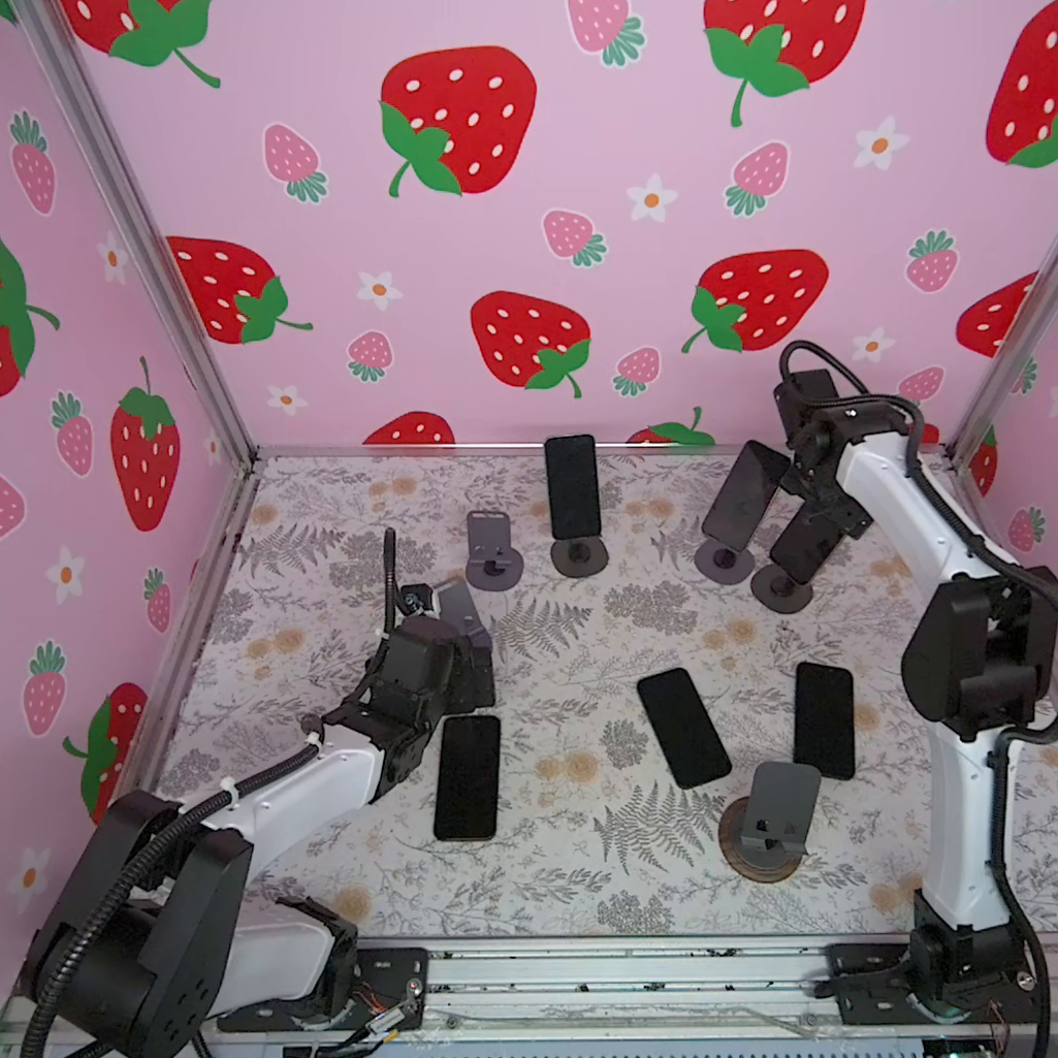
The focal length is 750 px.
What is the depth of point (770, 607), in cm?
104.4
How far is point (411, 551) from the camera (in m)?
1.109
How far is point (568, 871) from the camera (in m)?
0.830
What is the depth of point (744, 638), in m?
1.020
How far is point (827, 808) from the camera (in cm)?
87.0
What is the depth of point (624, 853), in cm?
84.1
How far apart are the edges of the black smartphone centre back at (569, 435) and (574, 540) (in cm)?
14.5
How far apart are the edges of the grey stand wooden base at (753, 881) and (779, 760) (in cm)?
15.6
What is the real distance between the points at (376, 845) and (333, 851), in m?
0.047
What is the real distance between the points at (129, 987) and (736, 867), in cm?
60.8
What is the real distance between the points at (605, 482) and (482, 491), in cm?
19.5
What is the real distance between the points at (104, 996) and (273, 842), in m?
0.115
